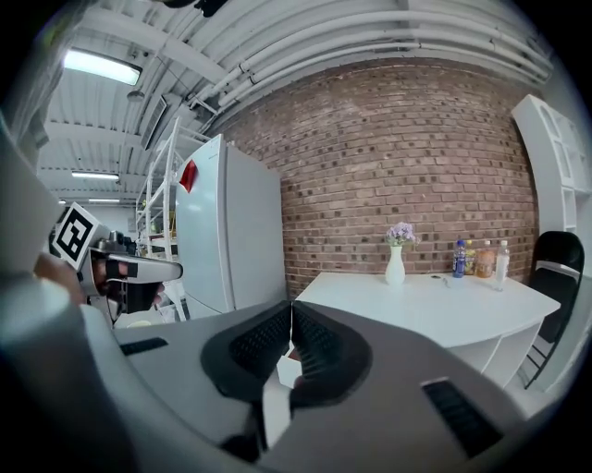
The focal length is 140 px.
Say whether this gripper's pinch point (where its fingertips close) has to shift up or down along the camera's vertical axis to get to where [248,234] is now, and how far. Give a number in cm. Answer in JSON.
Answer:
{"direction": "up", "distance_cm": 4.8}

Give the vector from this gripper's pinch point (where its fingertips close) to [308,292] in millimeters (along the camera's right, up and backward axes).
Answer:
(79, -245, -564)

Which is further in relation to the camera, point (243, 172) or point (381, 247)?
point (381, 247)

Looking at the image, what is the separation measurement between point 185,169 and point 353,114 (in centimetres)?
117.5

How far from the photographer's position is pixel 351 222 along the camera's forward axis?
0.869 meters

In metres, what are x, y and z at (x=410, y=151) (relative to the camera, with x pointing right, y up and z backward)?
(0.736, 0.522, -0.661)

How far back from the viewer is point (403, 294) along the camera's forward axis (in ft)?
1.693

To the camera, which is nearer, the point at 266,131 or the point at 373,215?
the point at 373,215

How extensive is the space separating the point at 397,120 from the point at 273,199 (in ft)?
3.397

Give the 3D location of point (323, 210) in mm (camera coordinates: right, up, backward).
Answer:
(202, 160, -953)

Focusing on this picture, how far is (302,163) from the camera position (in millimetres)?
1003

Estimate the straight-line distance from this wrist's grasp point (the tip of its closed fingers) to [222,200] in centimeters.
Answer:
58.3

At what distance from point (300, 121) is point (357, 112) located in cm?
46.5

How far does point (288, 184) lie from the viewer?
3.506 feet

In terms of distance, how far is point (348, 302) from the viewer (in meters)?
0.537

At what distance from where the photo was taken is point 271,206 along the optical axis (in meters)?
0.923

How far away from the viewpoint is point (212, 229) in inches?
21.88

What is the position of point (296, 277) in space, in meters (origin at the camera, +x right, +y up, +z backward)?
(0.018, -0.352, -1.075)

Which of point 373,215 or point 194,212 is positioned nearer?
point 194,212

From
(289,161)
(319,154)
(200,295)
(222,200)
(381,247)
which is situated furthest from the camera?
(289,161)

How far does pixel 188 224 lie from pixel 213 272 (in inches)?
12.86

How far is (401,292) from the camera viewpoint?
535mm

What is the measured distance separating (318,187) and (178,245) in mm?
1015

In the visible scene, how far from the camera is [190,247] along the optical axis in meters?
0.664

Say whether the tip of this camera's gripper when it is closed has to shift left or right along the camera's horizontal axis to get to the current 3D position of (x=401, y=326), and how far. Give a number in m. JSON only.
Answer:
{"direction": "right", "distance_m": 0.349}

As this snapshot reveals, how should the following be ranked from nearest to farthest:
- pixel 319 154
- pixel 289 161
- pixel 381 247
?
pixel 381 247 < pixel 319 154 < pixel 289 161

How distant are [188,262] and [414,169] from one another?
1.472m
